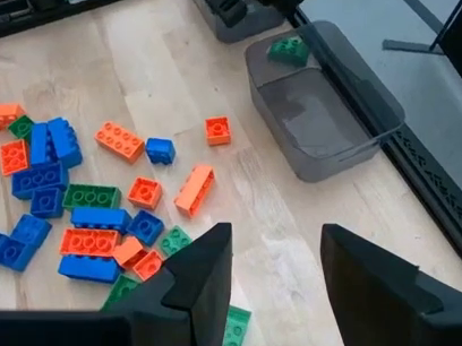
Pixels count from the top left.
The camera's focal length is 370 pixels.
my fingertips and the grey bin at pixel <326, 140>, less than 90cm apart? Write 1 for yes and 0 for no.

1

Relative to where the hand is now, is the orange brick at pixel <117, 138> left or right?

left

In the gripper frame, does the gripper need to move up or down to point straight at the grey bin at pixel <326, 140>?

down

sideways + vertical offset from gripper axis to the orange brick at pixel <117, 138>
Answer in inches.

left: 7in, then down: 3in

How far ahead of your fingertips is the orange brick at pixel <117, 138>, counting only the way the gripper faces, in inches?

15in

